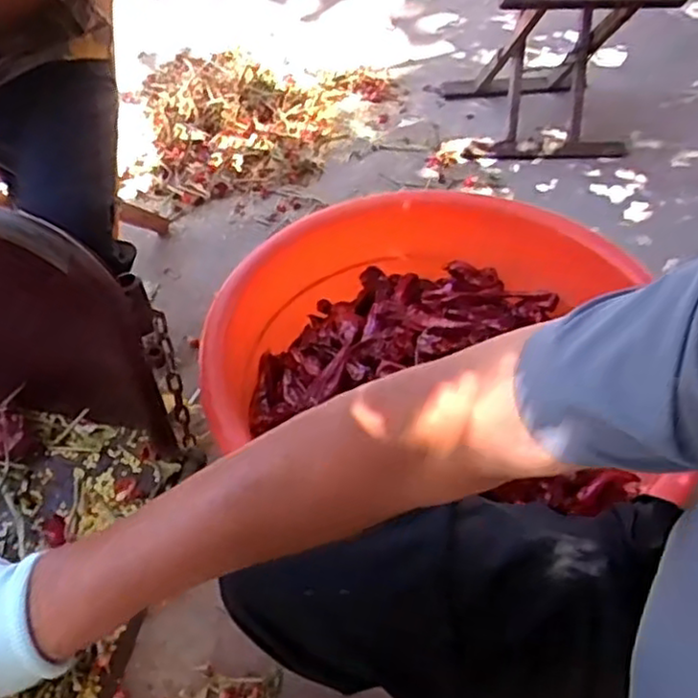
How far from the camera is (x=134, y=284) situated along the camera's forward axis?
0.444 m

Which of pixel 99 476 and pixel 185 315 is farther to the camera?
pixel 185 315

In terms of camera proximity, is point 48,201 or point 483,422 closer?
point 483,422

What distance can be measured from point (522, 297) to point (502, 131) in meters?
0.558

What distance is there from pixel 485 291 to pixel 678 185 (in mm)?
579

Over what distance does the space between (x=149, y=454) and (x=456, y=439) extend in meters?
0.282

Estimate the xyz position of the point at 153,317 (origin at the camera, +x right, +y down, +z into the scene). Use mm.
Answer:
(-128, -20, 460)

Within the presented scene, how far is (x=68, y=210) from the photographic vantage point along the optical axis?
0.658 m

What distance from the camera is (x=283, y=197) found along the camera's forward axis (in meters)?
1.410

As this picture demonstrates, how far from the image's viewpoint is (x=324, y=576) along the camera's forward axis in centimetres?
47.6

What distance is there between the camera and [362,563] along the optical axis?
18.82 inches

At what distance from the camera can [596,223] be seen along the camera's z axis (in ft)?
4.457

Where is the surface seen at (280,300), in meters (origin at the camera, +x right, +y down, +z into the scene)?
(-0.100, -0.070, 1.035)

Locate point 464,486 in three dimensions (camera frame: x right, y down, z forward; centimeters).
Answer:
(5.9, 7.2, 37.9)

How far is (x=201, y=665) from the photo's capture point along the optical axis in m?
0.837

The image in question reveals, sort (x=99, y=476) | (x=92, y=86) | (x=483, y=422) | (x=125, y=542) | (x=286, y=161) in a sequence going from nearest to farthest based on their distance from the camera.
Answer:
(x=483, y=422), (x=125, y=542), (x=99, y=476), (x=92, y=86), (x=286, y=161)

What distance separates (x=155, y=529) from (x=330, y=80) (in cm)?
145.8

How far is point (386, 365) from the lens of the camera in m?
0.894

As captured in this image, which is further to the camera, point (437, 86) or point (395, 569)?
point (437, 86)

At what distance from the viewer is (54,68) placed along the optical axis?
2.635ft

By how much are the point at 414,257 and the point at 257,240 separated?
1.155 ft

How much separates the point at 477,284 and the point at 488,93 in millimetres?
705

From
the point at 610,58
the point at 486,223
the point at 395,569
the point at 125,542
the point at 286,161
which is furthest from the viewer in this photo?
the point at 610,58
